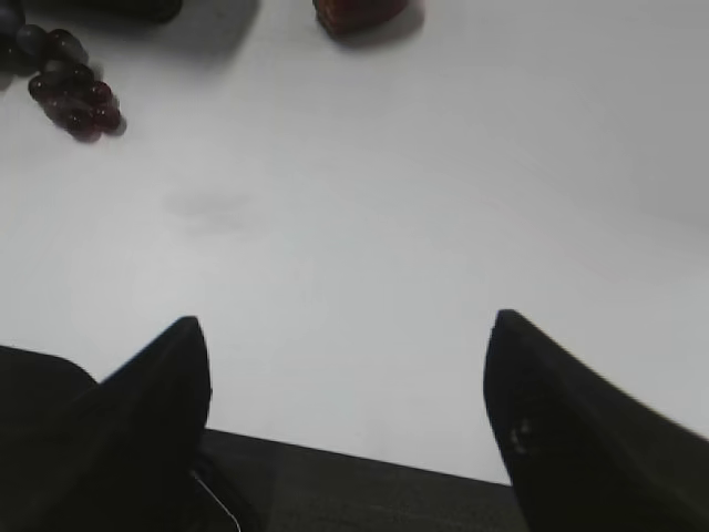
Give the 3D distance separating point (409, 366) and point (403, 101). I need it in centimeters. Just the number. 20.0
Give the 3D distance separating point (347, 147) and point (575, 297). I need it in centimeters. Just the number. 19.4
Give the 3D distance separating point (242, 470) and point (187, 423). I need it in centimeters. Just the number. 25.3
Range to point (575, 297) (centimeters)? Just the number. 38.2
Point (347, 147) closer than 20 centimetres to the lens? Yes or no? no
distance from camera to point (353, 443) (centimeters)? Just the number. 33.7
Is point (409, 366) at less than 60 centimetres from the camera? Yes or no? yes
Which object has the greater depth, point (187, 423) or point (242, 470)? point (242, 470)
